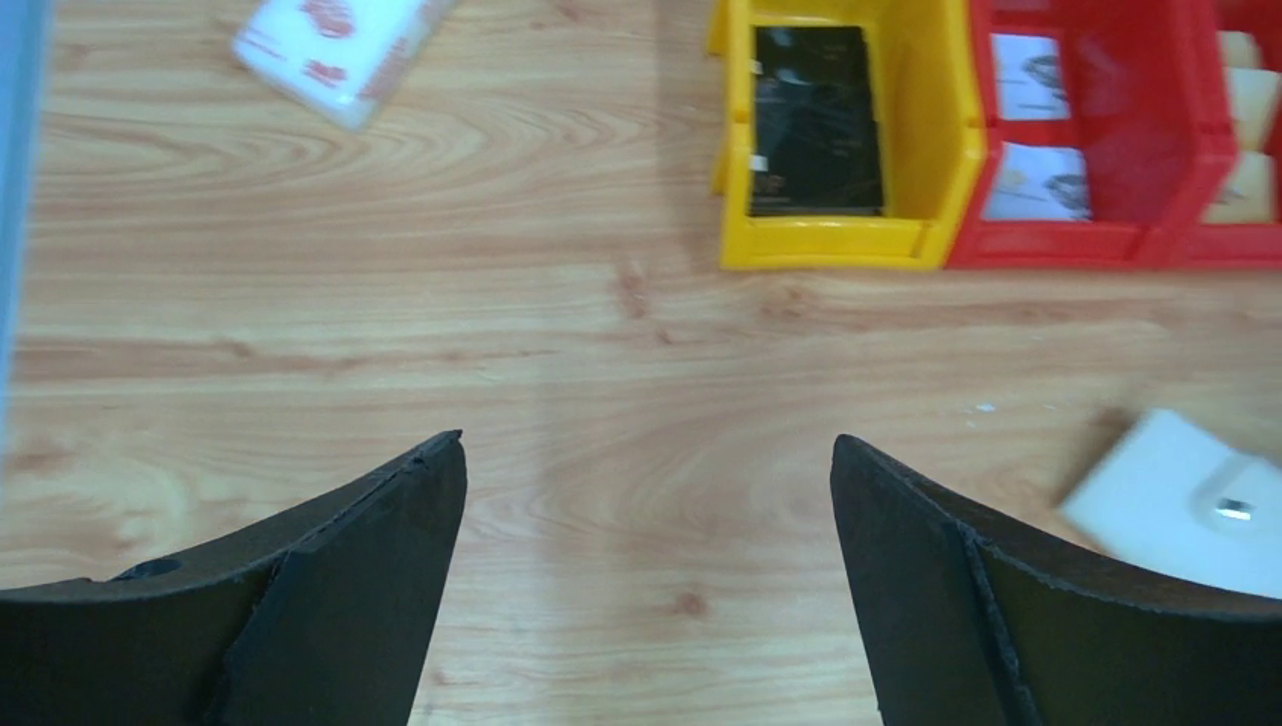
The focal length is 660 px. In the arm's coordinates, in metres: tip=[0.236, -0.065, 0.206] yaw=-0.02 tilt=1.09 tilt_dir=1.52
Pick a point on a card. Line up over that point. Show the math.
Card: at (1025, 53)
Going straight down, the gripper lands at: (625, 477)
Gap right in the image ≈ 0.244 m
Gap up in the image ≈ 0.262 m
Image right, in the arm's axes = (cos(yaw), sin(yaw)) = (cos(-0.02), sin(-0.02)) = (1.000, -0.020)
Image up, in the arm's axes = (-sin(yaw), cos(yaw)) = (0.020, 1.000)
Move = gap right × image right + gap up × image up = 0.244 × (1.000, -0.020) + 0.262 × (0.020, 1.000) = (0.249, 0.257) m
New position = tip + move = (0.236, -0.065) + (0.249, 0.257) = (0.485, 0.192) m
Distance to move = √(0.249² + 0.257²) = 0.358 m
Lined up before the move (within 0.02 m)? 0.358 ≥ 0.02, so no
